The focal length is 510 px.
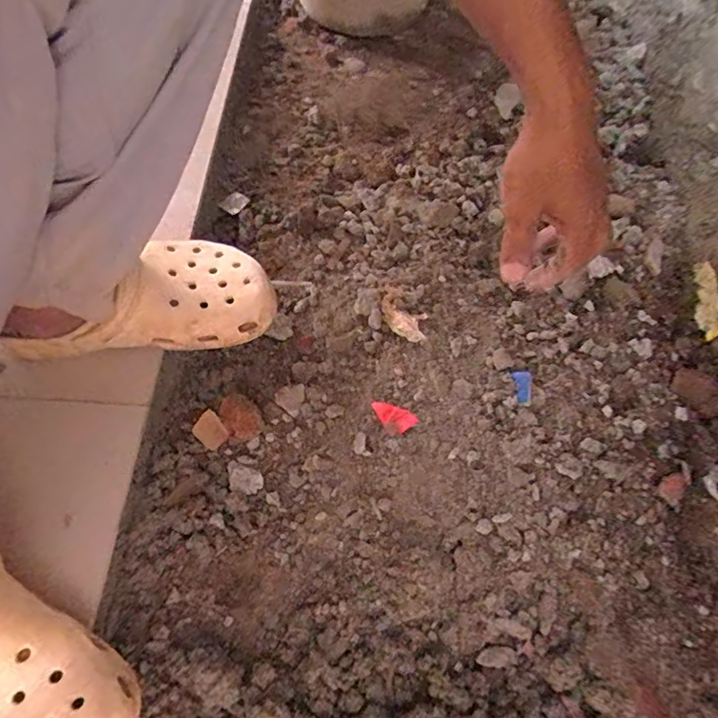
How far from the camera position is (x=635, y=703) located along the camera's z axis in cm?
37.8

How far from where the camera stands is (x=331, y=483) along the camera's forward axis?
454 mm

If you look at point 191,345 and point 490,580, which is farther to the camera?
point 191,345

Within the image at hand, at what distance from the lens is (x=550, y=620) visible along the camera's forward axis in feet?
1.32

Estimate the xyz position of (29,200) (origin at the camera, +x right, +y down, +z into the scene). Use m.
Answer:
(-0.190, -0.091, 0.292)

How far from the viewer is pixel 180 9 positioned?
0.810 feet

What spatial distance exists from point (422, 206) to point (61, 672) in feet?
1.72

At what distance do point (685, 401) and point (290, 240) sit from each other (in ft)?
1.42

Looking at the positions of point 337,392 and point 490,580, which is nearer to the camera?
point 490,580

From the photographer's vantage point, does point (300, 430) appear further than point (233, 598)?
Yes

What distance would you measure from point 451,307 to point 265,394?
0.21 m

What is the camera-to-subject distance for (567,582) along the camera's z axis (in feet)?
1.35

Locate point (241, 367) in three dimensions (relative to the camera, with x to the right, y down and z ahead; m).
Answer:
(-0.117, 0.008, 0.502)

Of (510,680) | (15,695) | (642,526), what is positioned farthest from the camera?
(642,526)

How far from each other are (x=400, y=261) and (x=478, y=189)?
15.0 centimetres

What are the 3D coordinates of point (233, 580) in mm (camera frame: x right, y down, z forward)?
(-104, 184, 420)

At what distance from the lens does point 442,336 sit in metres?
0.51

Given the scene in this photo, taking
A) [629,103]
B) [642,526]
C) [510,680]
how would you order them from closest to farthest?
[510,680], [642,526], [629,103]

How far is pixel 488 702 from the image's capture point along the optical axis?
1.244 feet

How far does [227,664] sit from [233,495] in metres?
0.13

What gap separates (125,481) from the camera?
17.20 inches

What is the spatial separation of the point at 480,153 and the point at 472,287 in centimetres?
21.0

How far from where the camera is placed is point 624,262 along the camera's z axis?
21.61 inches
